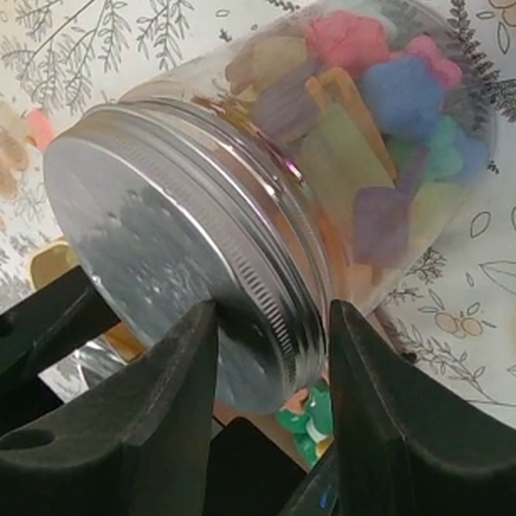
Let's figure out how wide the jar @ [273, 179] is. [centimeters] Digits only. 7.3
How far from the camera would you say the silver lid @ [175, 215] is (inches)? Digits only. 5.1
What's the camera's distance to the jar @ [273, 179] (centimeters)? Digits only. 13.2
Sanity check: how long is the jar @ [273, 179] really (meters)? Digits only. 0.122
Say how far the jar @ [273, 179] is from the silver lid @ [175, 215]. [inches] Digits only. 0.8
